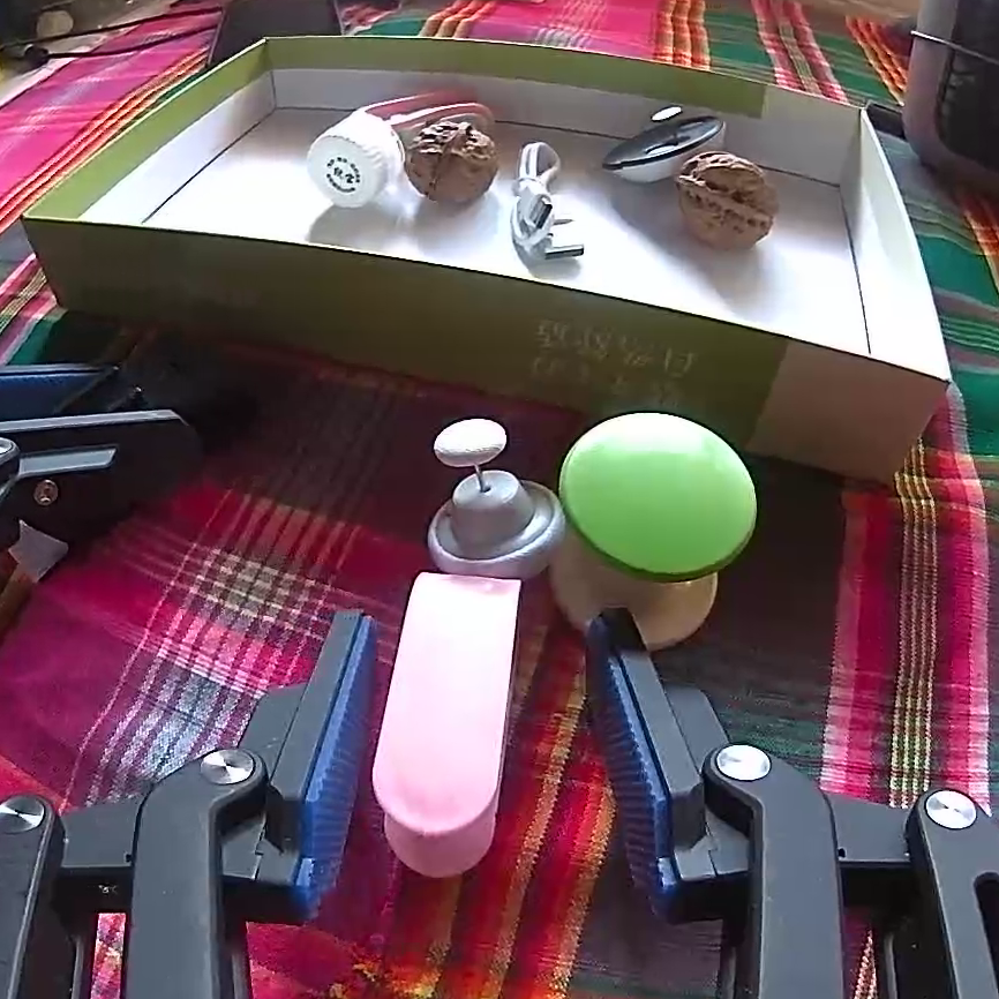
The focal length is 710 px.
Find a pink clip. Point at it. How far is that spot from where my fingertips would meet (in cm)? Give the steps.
Where the fingertips would meet: at (481, 648), depth: about 12.9 cm
Pink clip: at (437, 764), depth: about 9.0 cm
Ahead = object depth - fingertip depth = 9.0 - 12.9 = -3.9 cm
Right of the fingertips: about -0.6 cm
Down from the fingertips: about 0.6 cm
Straight-line distance = sqrt(ahead^2 + right^2 + down^2) = sqrt((-3.9)^2 + (-0.6)^2 + 0.6^2) = 4.0 cm
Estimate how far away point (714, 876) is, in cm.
6.4
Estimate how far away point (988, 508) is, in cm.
13.9
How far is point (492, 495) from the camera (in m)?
0.125
